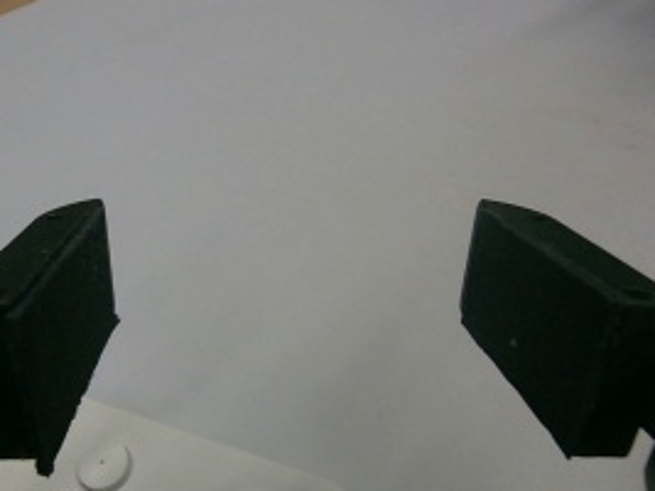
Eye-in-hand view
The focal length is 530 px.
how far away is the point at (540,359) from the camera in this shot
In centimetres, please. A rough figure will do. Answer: 9 cm
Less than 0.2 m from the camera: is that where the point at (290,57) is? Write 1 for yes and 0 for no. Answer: 0
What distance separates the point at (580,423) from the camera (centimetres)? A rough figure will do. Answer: 8 cm
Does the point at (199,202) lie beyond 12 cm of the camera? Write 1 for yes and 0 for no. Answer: 1
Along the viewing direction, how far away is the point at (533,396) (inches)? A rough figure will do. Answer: 4 in
